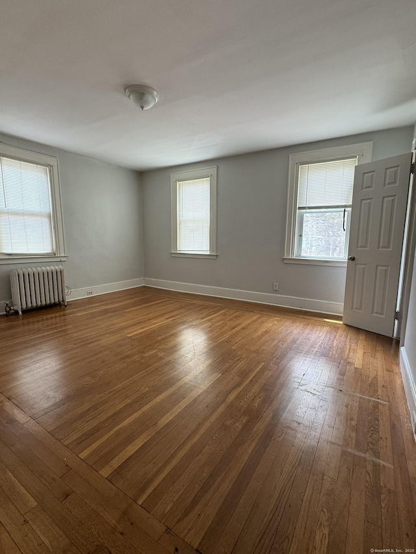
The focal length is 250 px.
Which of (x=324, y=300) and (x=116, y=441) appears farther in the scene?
(x=324, y=300)

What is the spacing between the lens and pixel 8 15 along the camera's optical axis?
5.44ft

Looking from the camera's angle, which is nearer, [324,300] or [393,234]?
[393,234]

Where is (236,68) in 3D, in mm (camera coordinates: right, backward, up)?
(243, -2186, 1791)

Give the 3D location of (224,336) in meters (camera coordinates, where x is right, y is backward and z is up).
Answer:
(0.20, -3.11, -0.72)

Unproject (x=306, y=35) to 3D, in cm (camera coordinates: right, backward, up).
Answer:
(71, -182, 173)

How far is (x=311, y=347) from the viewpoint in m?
2.80

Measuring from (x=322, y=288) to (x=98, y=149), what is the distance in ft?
14.5

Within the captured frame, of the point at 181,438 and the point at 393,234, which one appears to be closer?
the point at 181,438

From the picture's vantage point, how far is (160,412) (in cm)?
174

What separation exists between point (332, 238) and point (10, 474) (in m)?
4.30

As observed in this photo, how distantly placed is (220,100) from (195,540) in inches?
134

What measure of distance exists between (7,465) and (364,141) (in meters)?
4.90

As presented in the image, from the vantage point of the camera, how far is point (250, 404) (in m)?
1.83

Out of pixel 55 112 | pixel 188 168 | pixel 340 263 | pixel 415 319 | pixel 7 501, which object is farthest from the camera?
pixel 188 168

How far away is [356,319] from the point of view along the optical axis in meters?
3.42

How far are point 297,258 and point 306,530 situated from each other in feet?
12.0

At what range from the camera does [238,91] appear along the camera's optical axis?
2.55m

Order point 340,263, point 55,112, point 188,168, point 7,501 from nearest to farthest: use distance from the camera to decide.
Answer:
point 7,501 < point 55,112 < point 340,263 < point 188,168

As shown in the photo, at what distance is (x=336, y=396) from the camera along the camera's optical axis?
6.33 ft

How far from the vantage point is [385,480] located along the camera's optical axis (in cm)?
126

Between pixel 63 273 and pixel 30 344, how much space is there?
183 cm

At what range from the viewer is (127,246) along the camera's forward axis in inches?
231
